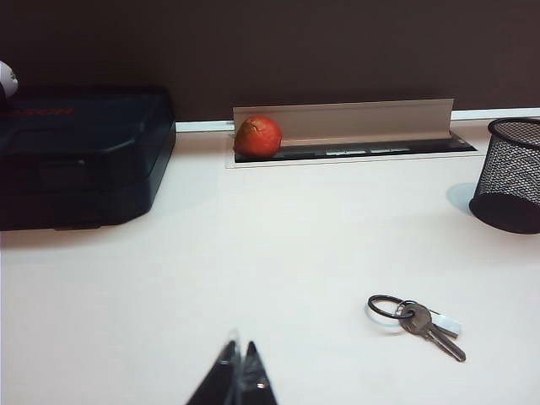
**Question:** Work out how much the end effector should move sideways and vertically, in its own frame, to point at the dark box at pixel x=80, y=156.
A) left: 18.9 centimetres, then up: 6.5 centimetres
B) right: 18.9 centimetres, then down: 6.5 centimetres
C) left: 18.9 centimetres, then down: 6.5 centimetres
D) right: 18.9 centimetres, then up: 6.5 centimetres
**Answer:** C

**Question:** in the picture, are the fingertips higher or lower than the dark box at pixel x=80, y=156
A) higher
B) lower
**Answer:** B

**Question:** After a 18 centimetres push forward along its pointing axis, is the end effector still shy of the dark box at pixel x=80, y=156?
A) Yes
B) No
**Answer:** A

